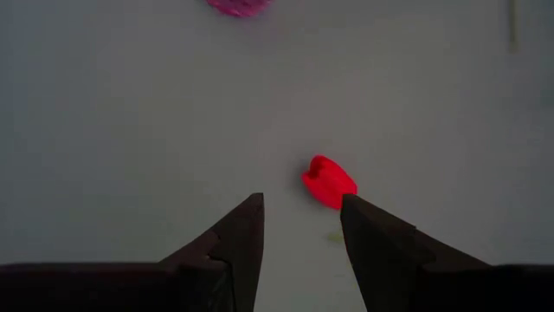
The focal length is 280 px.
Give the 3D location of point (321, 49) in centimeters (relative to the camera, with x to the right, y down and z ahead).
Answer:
(3.9, -10.0, 25.7)

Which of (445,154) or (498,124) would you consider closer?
(445,154)

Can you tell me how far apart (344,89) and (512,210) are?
0.280 m

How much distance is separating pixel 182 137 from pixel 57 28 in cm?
10.2

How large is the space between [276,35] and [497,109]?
0.308 meters

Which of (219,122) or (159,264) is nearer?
(159,264)

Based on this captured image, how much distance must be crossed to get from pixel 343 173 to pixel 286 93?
8.2 centimetres

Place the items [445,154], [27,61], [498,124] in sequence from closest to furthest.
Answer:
[27,61]
[445,154]
[498,124]

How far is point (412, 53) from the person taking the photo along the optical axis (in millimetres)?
304

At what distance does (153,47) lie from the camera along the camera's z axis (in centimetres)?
19.9

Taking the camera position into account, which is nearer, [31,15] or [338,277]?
[31,15]

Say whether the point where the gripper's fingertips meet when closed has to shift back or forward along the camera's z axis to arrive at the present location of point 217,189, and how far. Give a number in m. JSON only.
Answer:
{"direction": "forward", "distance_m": 0.098}

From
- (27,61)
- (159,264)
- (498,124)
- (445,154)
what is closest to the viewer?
(159,264)

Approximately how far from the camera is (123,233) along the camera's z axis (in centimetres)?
18.0

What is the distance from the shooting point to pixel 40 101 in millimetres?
170

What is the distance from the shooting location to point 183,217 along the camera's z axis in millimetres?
195

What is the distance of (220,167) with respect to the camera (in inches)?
8.24

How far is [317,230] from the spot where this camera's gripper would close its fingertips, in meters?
0.135

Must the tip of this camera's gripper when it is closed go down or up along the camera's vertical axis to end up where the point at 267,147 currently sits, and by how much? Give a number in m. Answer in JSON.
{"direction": "up", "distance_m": 0.028}

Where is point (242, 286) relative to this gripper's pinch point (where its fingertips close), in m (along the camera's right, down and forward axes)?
(-0.019, 0.013, -0.038)

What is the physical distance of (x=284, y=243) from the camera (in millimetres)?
224

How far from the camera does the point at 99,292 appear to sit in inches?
1.39

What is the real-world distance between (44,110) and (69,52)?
4.1 cm

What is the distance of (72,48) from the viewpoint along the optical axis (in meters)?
0.179

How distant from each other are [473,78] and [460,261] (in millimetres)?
369

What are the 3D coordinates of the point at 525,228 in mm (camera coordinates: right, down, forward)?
(314, 89, 354)

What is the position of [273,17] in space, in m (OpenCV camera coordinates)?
(-0.004, -0.121, 0.240)
